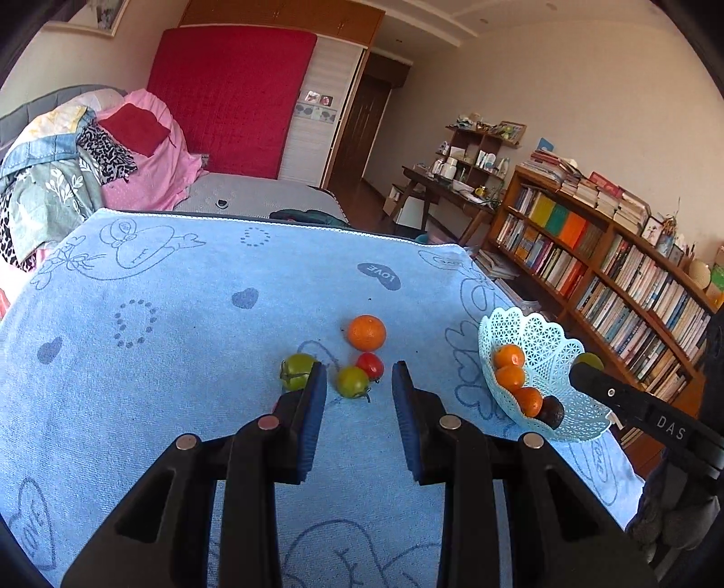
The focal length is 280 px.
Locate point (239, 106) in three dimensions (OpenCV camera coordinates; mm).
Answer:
(-1208, -1948, 2132)

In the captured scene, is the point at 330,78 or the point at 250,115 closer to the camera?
the point at 250,115

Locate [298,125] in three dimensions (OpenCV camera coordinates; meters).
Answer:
(-0.690, -1.979, 2.702)

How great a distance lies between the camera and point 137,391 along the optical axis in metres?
0.159

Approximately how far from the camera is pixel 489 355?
1.049 ft

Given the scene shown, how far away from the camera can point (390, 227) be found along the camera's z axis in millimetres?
3024

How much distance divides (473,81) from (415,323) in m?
3.267

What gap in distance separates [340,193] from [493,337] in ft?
12.418

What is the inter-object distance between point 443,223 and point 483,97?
4.849 ft

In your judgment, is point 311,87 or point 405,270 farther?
point 311,87

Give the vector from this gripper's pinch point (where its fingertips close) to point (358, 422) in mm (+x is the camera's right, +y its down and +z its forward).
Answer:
(0, 69, 88)

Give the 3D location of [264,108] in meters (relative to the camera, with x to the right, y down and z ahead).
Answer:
(-0.957, -1.931, 2.236)

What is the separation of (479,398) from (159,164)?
5.424 ft

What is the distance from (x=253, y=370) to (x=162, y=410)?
89 mm

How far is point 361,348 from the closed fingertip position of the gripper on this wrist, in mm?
153

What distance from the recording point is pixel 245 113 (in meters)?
2.199

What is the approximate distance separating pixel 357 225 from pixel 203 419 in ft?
9.305

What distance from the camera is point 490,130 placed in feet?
6.100

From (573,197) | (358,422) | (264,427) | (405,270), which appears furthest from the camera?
(573,197)

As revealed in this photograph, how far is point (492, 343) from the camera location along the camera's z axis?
0.331 meters

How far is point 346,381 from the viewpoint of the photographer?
0.749 feet

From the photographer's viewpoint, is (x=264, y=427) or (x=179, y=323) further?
(x=179, y=323)

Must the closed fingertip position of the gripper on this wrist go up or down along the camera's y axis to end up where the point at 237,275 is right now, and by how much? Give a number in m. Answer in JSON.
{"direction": "up", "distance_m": 0.063}

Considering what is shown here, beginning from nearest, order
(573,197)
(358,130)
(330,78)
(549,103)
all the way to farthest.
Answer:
(573,197), (549,103), (330,78), (358,130)

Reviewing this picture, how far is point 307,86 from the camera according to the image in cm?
245.0

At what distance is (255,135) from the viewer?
237.1 centimetres

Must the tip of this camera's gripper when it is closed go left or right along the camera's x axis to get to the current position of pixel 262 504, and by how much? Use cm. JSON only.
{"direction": "left", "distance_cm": 2.2}
